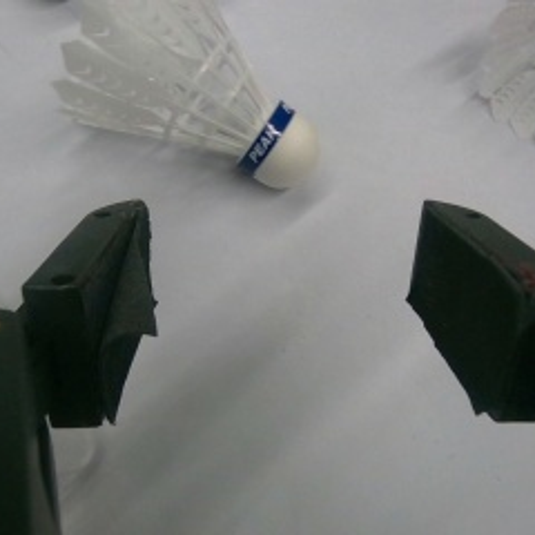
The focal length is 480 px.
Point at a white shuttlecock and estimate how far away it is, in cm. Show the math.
Pixel: (161, 83)
Endpoints: (82, 39), (295, 111)
Size in pixels = √((295 - 82)² + (111 - 39)²) = 225 px
True size ≈ 6.5 cm
Depth = focal length × true size / size in pixels = 480 × 6.5 / 225 = 13.9 cm
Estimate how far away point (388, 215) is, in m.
0.174
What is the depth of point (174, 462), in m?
0.138
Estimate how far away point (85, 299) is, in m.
0.075
